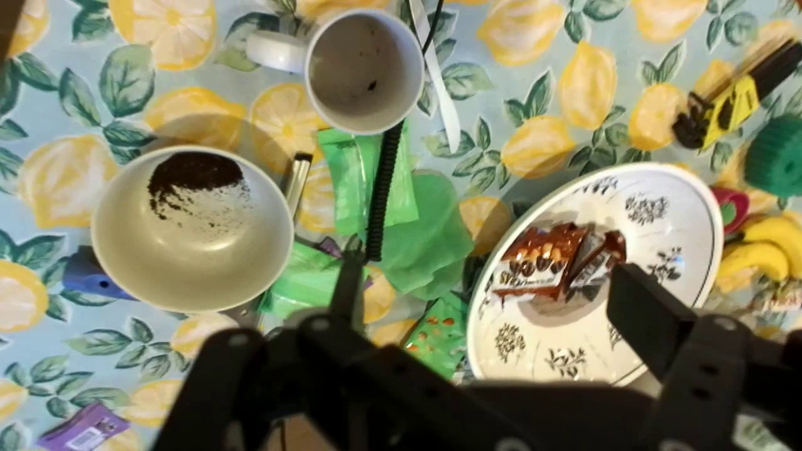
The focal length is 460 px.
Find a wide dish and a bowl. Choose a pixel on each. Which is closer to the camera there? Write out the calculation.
Wide dish: at (677, 207), depth ≈ 51.1 cm
Bowl: at (200, 269), depth ≈ 40.8 cm
Compare the depths: 40.8 < 51.1
Answer: bowl
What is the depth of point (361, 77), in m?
0.397
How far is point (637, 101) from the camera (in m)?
0.493
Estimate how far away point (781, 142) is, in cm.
52.1
